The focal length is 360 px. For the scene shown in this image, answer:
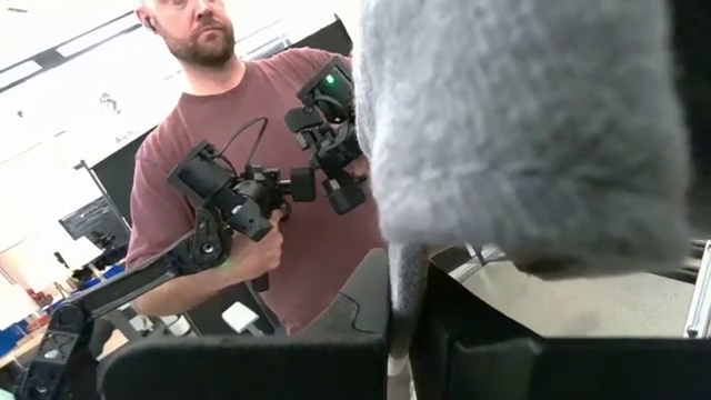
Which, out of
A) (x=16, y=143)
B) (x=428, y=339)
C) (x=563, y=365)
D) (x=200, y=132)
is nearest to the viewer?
(x=563, y=365)

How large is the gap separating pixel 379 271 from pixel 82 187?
4466mm

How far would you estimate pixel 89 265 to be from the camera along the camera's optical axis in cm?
366.8

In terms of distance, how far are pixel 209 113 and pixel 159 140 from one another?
10.6 cm

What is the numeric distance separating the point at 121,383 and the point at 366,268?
0.059 metres

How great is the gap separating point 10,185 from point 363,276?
15.495ft

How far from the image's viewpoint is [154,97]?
3605 millimetres

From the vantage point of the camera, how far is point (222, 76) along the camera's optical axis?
0.751 m

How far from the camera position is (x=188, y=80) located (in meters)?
0.762

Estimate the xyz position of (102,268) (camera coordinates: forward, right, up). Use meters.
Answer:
(3.746, -2.699, -0.704)

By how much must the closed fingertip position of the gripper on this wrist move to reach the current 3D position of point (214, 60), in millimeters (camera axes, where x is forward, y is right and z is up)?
(634, -309, 315)

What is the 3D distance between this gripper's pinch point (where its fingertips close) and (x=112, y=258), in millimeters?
4530

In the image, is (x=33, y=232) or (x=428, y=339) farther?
(x=33, y=232)

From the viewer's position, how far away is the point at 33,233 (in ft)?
11.507

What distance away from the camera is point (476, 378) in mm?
49

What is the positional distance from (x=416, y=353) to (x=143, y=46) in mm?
4378

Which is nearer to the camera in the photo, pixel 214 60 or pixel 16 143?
pixel 214 60

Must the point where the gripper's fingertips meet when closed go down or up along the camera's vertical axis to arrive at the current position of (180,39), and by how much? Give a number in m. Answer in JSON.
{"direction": "up", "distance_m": 0.350}

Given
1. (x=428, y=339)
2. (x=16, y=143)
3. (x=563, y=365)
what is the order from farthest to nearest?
(x=16, y=143) > (x=428, y=339) > (x=563, y=365)

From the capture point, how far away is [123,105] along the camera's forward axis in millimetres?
3539

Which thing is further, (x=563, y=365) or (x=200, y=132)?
(x=200, y=132)

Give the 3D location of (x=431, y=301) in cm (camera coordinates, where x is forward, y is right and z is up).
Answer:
(7.2, 1.5, -2.0)

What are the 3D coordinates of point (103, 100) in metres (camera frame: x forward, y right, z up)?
(3.492, -2.507, 1.003)

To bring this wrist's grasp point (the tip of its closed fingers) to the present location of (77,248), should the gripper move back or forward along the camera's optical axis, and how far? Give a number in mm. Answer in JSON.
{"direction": "forward", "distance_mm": 3528}

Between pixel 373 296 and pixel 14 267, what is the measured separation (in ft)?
15.769

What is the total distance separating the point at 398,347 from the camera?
0.262 feet

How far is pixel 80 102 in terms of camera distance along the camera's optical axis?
3.441 m
